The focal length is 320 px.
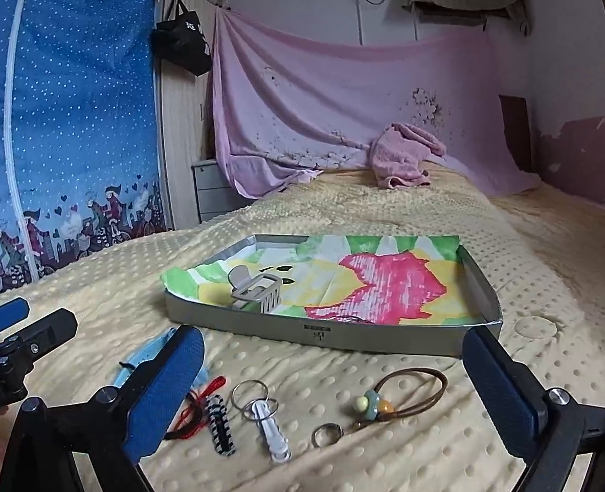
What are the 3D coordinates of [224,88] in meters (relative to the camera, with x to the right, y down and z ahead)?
(-0.463, -0.894, 1.612)

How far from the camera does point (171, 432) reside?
188 mm

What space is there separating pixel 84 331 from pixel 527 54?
2242 mm

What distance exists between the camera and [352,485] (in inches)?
5.44

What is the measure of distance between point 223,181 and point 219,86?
0.587 m

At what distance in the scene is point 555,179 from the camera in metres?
1.245

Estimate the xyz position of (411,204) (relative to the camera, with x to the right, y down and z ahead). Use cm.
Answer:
(31.9, -12.2, 88.1)

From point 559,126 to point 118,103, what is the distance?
202.4cm

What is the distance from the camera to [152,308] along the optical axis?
35.1cm

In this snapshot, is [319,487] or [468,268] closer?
[319,487]

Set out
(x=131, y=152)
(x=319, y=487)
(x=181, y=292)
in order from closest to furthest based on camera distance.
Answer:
(x=319, y=487)
(x=181, y=292)
(x=131, y=152)

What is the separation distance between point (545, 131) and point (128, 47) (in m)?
2.112

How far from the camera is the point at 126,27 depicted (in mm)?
920

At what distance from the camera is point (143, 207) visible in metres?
1.164

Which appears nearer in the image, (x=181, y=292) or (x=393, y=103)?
(x=181, y=292)

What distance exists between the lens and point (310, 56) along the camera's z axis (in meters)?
1.633

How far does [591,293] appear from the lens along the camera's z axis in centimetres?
37.5

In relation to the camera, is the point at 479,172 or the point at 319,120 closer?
the point at 479,172

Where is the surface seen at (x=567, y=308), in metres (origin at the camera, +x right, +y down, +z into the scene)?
(0.316, 0.079, 0.272)

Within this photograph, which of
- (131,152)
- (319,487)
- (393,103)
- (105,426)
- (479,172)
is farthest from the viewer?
(393,103)

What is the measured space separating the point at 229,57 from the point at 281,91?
1.380 ft

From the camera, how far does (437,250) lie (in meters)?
0.447

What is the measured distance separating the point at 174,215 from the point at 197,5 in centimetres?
125.1
